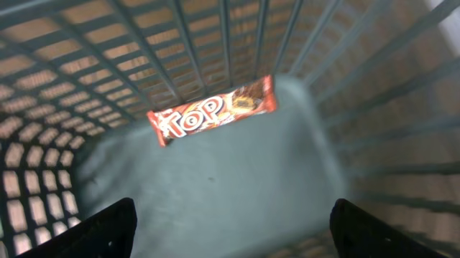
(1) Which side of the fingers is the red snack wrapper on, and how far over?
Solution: 4.8 cm left
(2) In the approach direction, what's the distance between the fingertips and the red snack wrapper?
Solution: 22.7 cm
